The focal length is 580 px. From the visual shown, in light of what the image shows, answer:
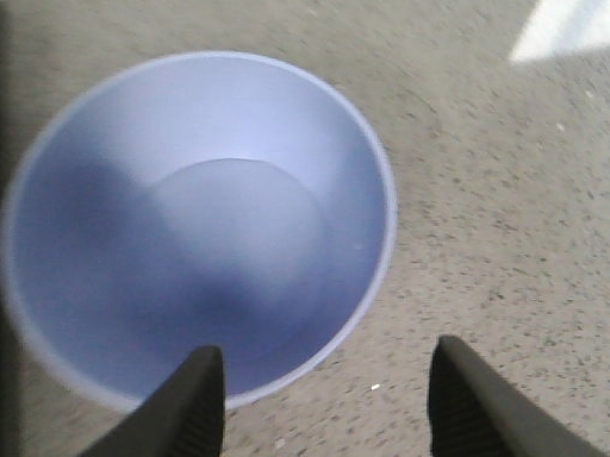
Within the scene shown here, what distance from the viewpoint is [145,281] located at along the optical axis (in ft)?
0.923

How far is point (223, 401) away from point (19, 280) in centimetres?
14.1

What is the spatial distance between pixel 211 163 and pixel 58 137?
0.266 ft

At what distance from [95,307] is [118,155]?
7.3 centimetres

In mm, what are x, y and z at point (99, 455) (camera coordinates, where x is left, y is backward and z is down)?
(26, -77, 29)

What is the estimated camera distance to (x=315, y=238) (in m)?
0.290

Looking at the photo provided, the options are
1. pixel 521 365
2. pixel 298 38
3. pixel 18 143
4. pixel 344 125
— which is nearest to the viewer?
pixel 344 125

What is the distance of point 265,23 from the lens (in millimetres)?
362

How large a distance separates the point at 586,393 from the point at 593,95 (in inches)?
6.87

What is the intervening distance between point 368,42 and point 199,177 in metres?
0.138

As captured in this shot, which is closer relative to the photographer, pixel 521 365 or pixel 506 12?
pixel 521 365

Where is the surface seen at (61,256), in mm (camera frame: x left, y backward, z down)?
(101, -249, 12)

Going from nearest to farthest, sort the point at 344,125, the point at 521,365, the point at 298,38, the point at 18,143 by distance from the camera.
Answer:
1. the point at 344,125
2. the point at 521,365
3. the point at 18,143
4. the point at 298,38

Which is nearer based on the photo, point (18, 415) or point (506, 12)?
point (18, 415)

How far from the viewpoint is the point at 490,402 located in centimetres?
8.6

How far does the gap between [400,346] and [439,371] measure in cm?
17.8

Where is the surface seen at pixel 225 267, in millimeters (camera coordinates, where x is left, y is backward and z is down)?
(39, -288, 19)

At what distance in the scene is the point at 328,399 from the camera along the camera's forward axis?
0.892 ft

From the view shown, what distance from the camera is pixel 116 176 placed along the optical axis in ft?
0.927

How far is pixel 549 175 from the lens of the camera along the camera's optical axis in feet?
1.044

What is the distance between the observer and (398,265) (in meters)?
0.298

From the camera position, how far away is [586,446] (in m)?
0.075
